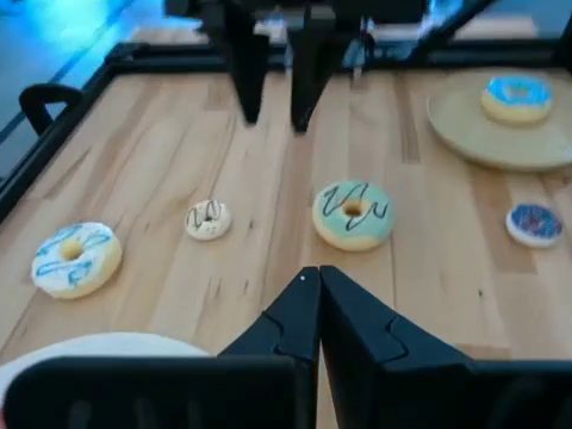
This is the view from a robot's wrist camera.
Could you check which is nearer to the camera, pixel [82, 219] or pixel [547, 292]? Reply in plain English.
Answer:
Pixel [547, 292] is in front.
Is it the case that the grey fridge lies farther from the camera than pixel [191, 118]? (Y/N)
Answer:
I can't find the grey fridge in this picture.
